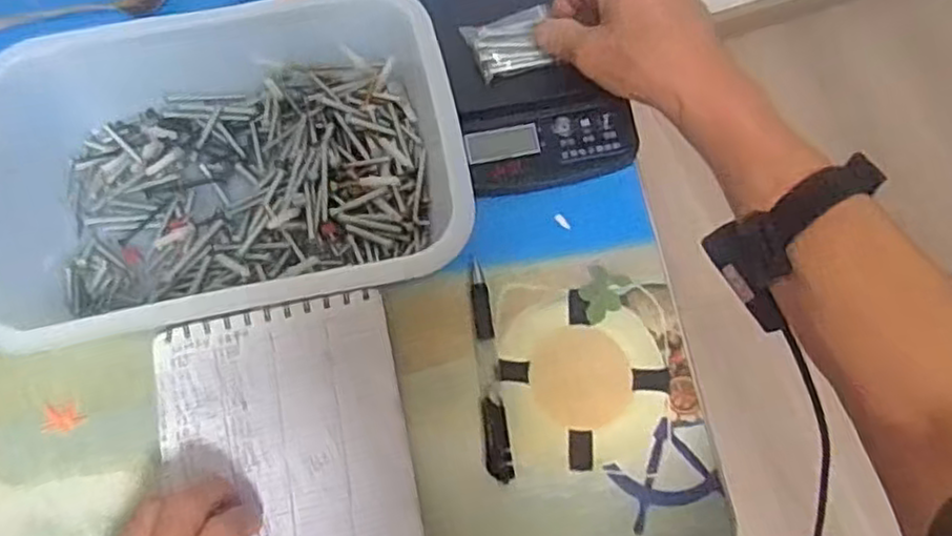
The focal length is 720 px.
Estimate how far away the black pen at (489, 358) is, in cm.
44.3
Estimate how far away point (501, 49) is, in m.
0.484
